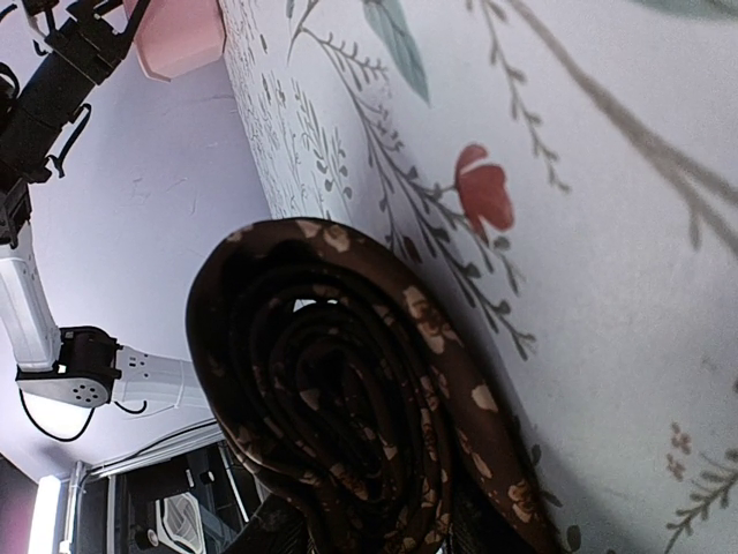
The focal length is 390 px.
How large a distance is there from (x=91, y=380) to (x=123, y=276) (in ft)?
0.889

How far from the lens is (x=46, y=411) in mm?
659

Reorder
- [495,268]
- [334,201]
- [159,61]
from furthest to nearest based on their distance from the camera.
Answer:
[159,61] → [334,201] → [495,268]

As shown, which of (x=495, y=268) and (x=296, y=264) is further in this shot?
(x=296, y=264)

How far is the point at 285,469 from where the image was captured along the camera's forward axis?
7.1cm

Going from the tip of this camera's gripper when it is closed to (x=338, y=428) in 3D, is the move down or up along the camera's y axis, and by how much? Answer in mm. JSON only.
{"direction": "up", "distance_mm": 21}

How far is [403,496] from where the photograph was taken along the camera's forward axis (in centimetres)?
7.1

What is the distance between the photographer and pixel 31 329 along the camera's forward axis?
0.332 m

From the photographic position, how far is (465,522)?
65 mm

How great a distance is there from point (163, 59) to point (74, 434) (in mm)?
887

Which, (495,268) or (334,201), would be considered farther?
(334,201)

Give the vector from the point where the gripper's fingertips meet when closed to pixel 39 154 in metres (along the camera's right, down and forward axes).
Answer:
(-0.291, -0.157, 0.155)

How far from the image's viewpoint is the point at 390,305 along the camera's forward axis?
2.74 inches

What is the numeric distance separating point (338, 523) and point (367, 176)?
0.242ft

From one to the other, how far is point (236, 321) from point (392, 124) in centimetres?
5.0

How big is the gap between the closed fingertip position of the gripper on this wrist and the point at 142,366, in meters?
0.481

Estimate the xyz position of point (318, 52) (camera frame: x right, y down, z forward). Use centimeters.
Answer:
(-1.2, -5.1, 8.0)

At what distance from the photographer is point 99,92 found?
47.5 centimetres

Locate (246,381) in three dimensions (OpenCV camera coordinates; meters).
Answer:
(-0.026, 0.022, 0.078)

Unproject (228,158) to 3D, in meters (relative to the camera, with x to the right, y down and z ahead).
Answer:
(-0.237, -0.193, 0.611)

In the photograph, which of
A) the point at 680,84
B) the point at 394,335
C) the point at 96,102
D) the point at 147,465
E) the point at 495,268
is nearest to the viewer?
the point at 680,84

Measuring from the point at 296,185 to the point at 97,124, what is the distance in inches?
20.97

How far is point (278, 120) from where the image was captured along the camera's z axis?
0.591ft

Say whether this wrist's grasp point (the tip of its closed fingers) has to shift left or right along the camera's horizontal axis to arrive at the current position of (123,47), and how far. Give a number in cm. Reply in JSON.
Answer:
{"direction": "left", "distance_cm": 19.4}

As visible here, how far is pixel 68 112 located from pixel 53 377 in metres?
0.326

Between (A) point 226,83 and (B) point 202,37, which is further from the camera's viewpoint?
(A) point 226,83

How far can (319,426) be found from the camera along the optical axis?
77 millimetres
